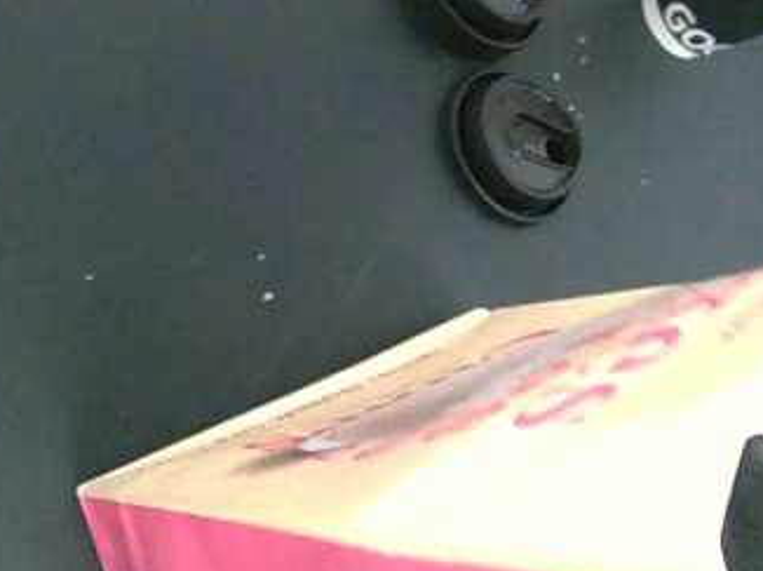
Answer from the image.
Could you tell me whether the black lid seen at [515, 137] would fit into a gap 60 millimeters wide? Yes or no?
no
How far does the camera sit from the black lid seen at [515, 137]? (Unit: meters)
Its depth is about 0.488 meters.
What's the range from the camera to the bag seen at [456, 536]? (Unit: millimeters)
165 millimeters from the camera.
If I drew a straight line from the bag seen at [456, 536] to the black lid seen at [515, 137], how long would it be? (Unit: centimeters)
34.4 centimeters or so.
